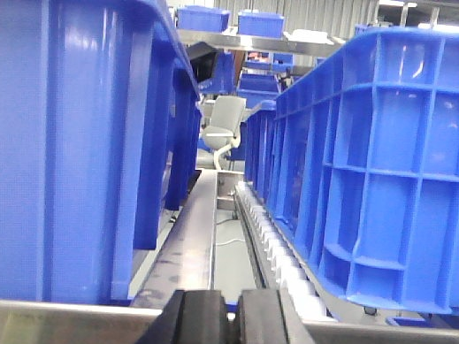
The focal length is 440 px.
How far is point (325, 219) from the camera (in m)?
0.30
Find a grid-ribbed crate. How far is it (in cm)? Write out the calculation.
Pixel: (410, 177)
Edges: (381, 28), (381, 308)
Span in pixels = 308 - 28 = 280 px
Physical span ≈ 15.5 cm
Depth = focal length × physical span / span in pixels = 440 × 15.5 / 280 = 24.4 cm
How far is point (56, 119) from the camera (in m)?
0.21
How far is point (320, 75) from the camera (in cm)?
34.3
